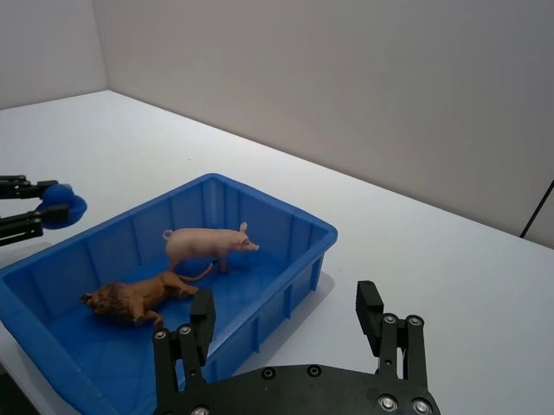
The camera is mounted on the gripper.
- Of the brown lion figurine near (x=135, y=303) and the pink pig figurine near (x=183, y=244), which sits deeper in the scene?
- the pink pig figurine
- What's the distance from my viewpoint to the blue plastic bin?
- 272 millimetres
